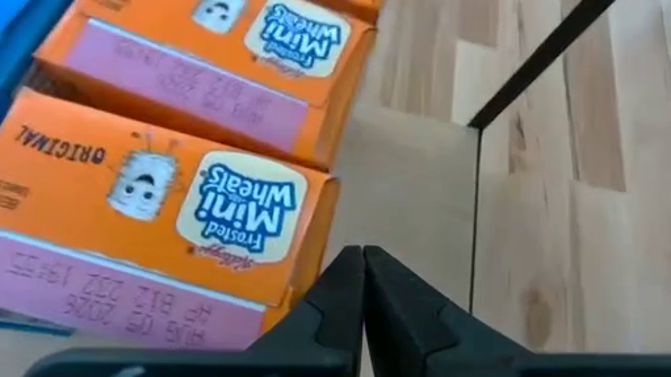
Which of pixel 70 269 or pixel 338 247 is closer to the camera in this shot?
pixel 70 269

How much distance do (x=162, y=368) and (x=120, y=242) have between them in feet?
0.167

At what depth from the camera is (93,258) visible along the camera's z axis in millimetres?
76

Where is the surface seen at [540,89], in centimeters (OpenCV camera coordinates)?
(15.7, -7.6, 32.8)

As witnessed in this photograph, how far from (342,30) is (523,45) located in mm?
290

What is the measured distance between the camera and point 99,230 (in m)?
0.078

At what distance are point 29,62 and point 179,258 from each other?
0.199ft

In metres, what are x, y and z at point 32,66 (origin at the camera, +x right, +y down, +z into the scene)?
(-0.069, -0.028, 0.095)

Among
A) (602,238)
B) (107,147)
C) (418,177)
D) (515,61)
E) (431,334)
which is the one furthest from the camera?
(515,61)

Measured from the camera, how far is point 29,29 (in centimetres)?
9.5

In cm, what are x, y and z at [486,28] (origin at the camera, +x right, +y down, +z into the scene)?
(12.1, -12.9, 34.4)

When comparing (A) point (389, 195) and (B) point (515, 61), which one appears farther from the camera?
(B) point (515, 61)

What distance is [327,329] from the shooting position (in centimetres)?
6.3

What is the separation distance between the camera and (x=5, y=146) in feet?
0.265

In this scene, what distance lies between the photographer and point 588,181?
0.303 meters

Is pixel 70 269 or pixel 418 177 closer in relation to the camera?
pixel 70 269

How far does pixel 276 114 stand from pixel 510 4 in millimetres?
337

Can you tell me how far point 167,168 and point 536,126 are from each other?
296mm

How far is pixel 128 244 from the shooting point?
0.078 metres

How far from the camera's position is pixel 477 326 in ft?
0.215

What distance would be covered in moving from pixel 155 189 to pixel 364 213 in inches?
5.82

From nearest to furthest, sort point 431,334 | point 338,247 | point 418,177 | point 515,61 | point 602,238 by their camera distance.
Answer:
point 431,334, point 338,247, point 418,177, point 602,238, point 515,61

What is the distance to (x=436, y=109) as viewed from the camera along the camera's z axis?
30.6 centimetres
